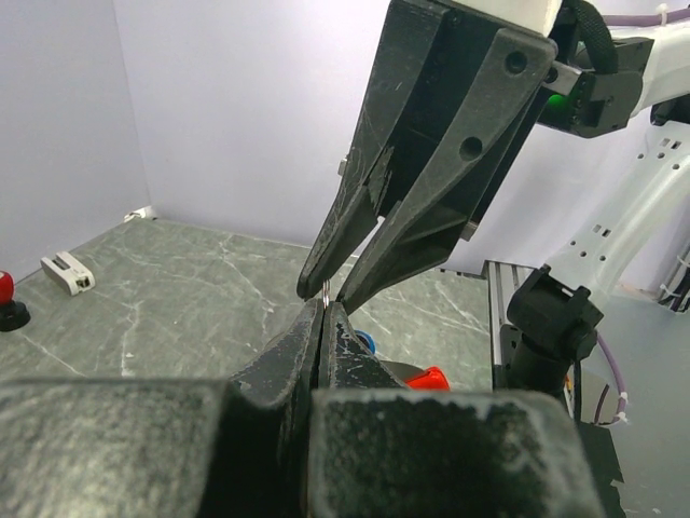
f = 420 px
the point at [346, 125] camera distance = 72.4 centimeters.
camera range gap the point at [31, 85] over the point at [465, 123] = 47.0 centimeters.
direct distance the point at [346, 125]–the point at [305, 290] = 61.0 centimeters.
